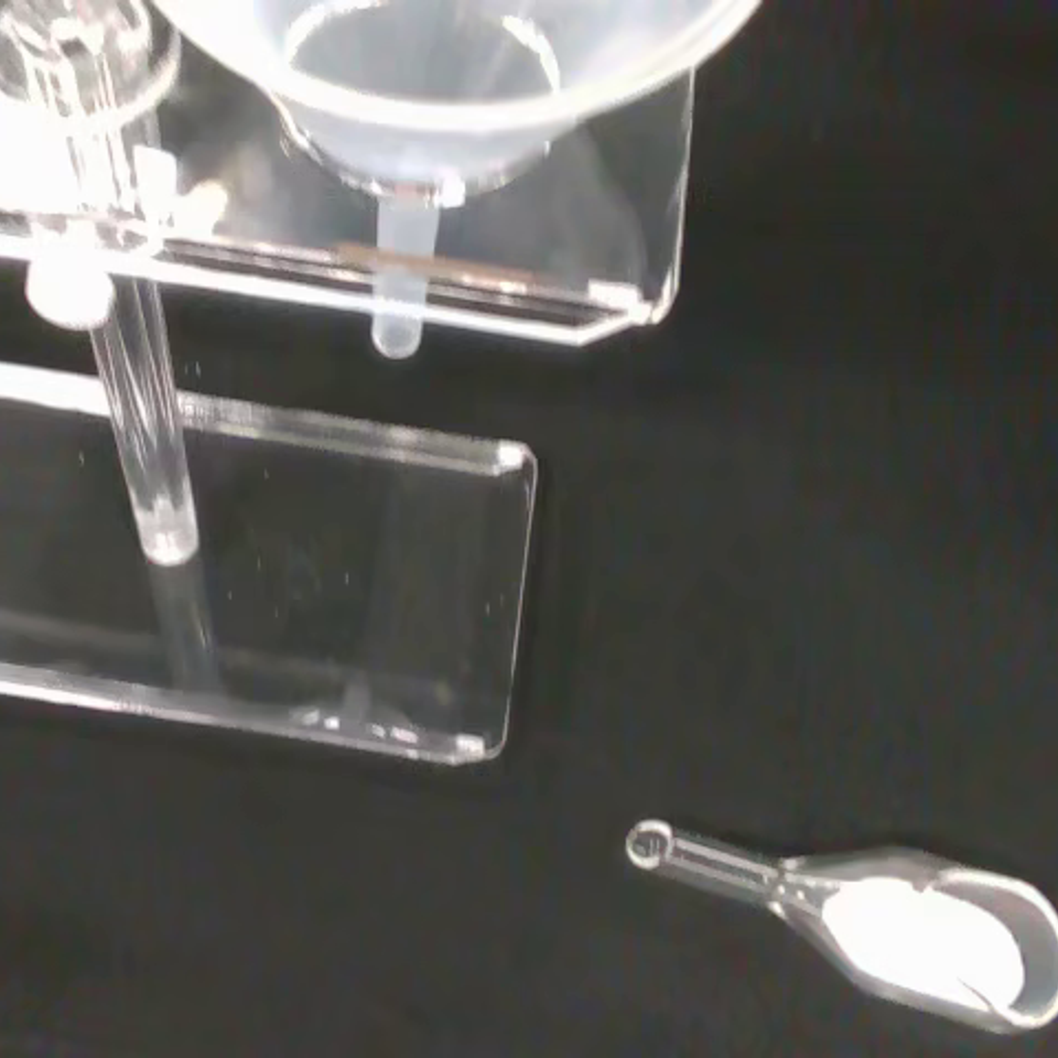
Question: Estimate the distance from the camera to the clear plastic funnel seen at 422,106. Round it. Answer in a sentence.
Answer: That's 0.17 m.

